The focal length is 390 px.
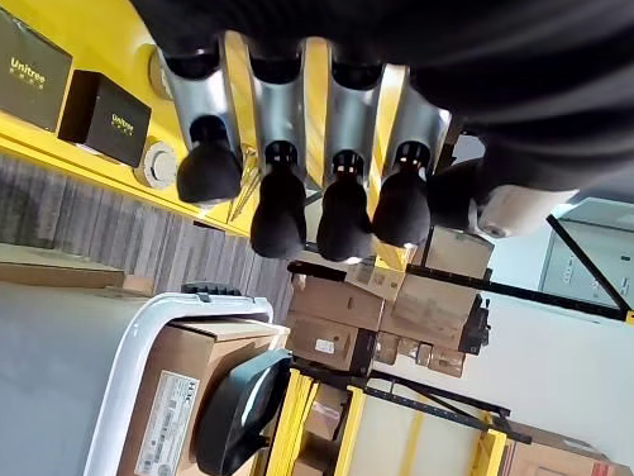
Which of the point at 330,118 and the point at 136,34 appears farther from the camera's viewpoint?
the point at 136,34

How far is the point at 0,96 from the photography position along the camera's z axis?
0.482 meters

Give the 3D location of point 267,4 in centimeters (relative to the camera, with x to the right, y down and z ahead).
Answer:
(-0.8, -3.8, 7.0)

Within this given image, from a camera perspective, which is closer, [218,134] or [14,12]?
[218,134]

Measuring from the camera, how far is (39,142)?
55.6cm

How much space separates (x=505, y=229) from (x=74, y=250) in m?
0.977

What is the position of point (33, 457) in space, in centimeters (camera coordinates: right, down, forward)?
(-29.9, 23.2, 39.6)

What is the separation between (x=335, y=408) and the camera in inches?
81.37

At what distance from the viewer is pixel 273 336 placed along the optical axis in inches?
24.49

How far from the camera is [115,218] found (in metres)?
0.986

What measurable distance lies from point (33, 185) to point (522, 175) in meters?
0.918

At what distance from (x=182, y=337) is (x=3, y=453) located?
23.7 centimetres

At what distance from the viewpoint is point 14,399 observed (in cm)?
41.9

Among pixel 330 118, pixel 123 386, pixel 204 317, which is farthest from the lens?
pixel 204 317

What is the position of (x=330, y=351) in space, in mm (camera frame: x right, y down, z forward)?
(80, 634, 2144)

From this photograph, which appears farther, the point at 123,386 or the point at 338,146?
the point at 123,386

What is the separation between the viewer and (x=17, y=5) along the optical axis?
0.500m

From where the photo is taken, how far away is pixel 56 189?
2.715 feet

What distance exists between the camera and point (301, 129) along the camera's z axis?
0.121 metres

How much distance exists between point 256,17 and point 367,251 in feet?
0.208

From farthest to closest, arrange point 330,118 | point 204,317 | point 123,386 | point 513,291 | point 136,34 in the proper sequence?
1. point 513,291
2. point 136,34
3. point 204,317
4. point 123,386
5. point 330,118

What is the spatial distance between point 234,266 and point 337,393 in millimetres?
958

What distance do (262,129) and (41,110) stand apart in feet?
1.796
